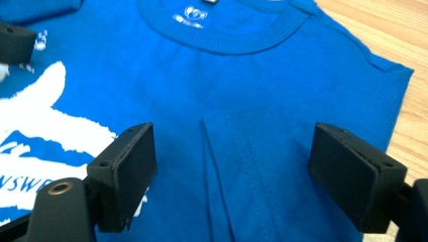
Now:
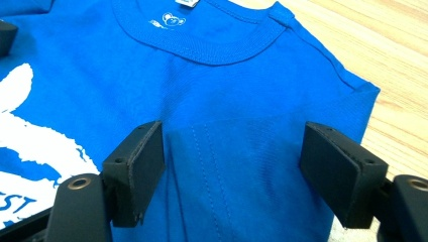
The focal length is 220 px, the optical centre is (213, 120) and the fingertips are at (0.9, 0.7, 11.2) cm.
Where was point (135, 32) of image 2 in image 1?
[160, 27]
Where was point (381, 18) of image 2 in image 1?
[394, 18]
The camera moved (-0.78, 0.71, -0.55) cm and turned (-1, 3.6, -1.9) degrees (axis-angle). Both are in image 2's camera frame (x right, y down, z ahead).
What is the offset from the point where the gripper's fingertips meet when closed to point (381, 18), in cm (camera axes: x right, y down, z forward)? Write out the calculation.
Same point in image 1: (394, 18)
Lens distortion: small
With the camera's turn undone = (394, 18) rotated by (1, -3.6, 1.9) degrees = (376, 24)
Parallax in y = 24 - 18 = 6 px, too small to triangulate
Depth by eye ≈ 16.3 cm
Right of the camera ≈ 12.5 cm
Down from the camera ≈ -7.7 cm
From the fingertips = (right, down, depth) - fingertips = (12.5, -7.7, 16.3) - (0.9, 0.7, 11.2) = (11.6, -8.4, 5.1) cm
Would closing now pinch that exact spot? no
